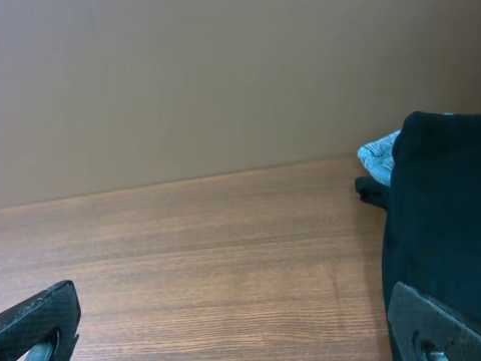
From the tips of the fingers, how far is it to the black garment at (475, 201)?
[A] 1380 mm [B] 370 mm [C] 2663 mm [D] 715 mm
B

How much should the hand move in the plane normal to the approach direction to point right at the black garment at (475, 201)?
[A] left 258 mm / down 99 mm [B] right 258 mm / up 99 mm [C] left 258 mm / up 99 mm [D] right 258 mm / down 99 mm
D

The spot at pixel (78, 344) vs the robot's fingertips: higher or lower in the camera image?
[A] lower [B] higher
A

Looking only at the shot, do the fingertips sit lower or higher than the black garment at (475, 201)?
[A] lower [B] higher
A

